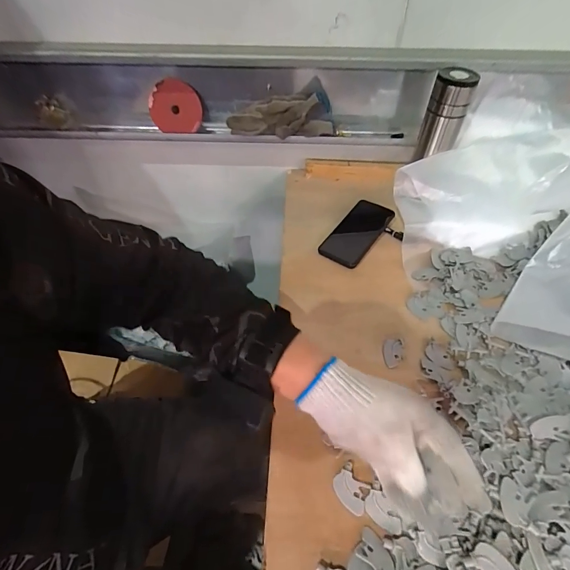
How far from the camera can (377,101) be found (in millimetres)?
860

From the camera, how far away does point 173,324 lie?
34.2cm

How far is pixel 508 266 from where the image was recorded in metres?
0.578

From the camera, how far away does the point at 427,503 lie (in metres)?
0.294

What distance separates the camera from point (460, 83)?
53.6cm

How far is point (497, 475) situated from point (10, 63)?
0.998m

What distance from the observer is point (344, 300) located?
1.801 feet

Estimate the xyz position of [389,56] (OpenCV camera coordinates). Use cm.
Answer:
(18.1, -39.3, 58.7)

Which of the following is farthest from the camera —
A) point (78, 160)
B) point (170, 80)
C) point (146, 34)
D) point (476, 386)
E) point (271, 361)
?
point (78, 160)

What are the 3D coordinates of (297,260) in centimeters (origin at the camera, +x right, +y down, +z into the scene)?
(2.2, -4.4, 60.2)

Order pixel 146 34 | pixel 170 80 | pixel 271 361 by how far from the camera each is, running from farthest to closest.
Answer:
pixel 170 80 → pixel 146 34 → pixel 271 361

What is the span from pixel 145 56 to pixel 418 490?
0.746m

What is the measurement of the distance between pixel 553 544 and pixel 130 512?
0.493 meters

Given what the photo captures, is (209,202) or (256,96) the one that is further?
(209,202)

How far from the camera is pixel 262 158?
0.753 metres

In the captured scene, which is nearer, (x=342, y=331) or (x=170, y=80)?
(x=342, y=331)

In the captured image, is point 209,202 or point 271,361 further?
point 209,202

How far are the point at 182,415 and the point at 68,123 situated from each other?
0.639 metres

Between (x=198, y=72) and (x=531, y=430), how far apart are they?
2.471 ft

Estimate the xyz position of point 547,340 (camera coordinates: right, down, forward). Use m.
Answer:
(0.347, 0.073, 0.445)

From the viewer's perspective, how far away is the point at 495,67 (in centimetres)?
59.9

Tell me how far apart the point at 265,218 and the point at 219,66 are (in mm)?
360

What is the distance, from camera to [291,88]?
2.208ft
